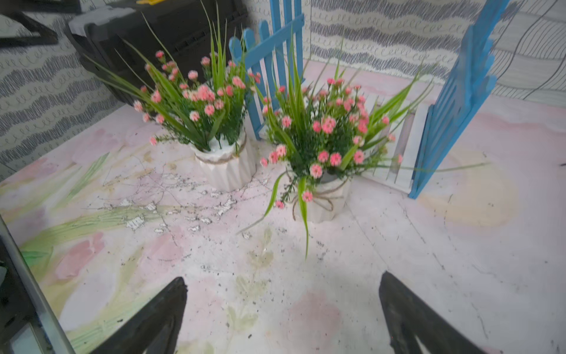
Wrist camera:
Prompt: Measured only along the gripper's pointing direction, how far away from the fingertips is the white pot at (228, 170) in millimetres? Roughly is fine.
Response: about 209 mm

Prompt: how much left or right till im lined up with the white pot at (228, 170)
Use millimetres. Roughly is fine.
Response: 80 mm to the left

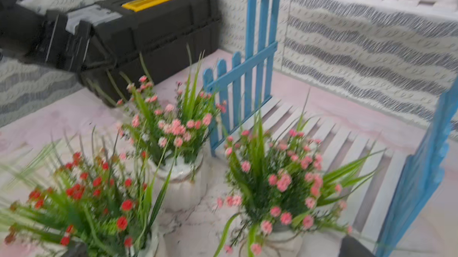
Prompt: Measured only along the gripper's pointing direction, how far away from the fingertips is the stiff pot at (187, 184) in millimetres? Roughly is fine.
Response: about 228 mm

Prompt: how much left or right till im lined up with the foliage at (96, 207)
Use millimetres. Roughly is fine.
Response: 116 mm to the left

